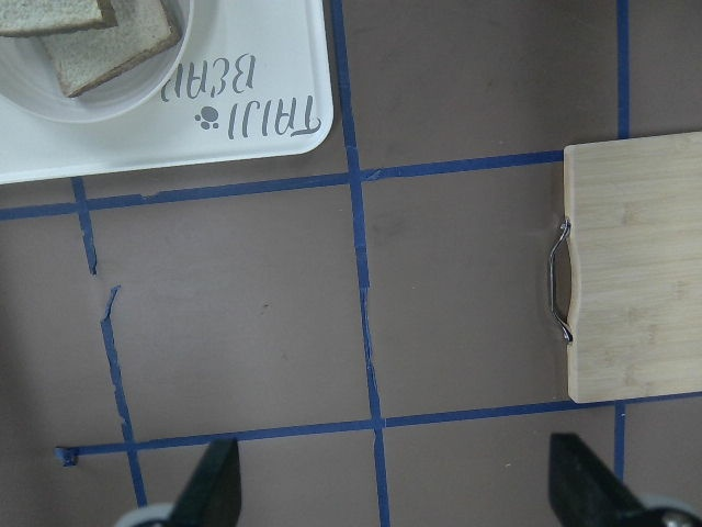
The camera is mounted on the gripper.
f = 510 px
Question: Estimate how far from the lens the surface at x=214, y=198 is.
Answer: 0.453m

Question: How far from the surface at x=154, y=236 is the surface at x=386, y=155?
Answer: 0.220m

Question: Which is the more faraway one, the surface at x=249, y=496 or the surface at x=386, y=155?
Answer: the surface at x=249, y=496

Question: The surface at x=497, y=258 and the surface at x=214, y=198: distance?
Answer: 0.260m

